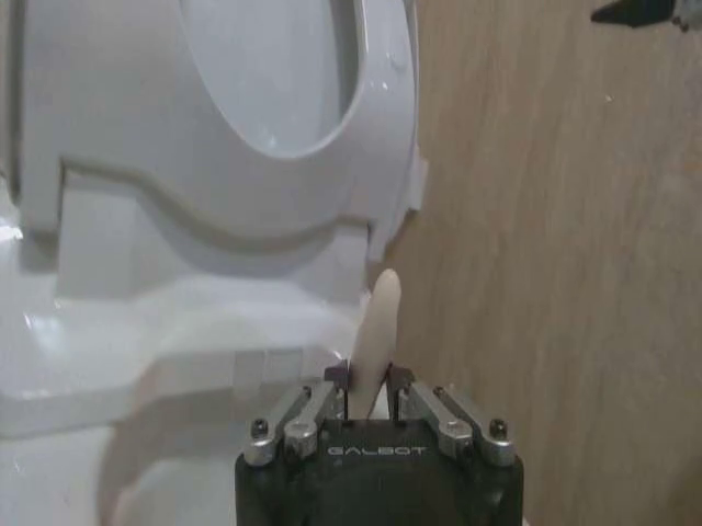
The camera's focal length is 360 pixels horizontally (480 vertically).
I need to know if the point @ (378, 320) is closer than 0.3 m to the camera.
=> Yes
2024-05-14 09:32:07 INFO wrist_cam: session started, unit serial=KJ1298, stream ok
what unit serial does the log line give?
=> KJ1298
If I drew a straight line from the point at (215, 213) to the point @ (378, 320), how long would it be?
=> Around 0.229 m, point to point.
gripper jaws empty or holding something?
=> holding a pale, tapered object
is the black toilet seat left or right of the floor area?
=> The toilet seat is white, not black, and it's left of the floor area.
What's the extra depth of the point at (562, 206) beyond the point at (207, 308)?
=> Close to 0.264 m.
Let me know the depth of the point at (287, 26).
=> Approximately 0.432 m.
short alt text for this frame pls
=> Robot gripper with beige object beside a white toilet
